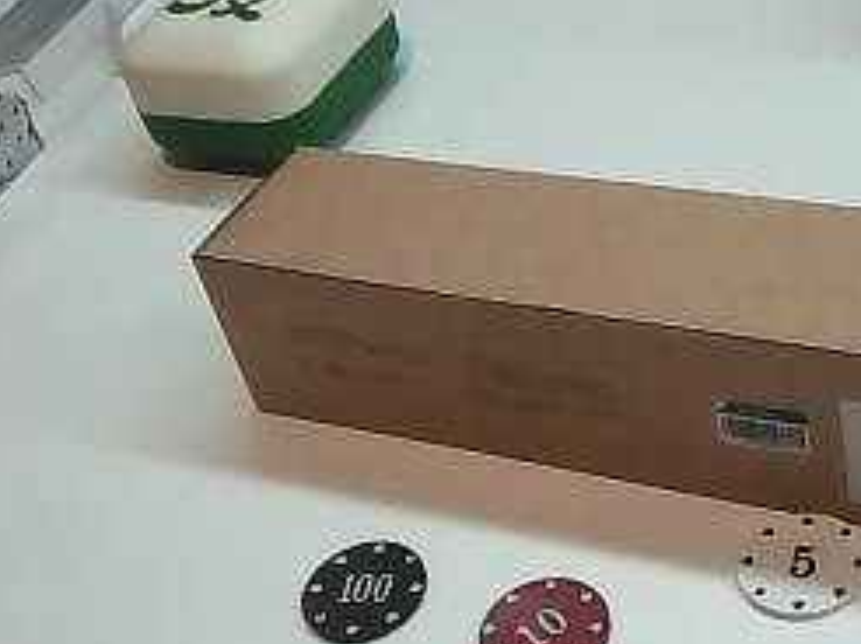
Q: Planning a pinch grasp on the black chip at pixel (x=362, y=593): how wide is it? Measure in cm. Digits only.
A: 3.8
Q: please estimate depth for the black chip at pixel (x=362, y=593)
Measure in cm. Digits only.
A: 48.2
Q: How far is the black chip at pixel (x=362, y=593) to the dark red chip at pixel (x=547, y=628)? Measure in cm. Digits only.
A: 6.3
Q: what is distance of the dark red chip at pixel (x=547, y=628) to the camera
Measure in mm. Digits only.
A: 458
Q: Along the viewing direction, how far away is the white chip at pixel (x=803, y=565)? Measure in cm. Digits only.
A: 45.8
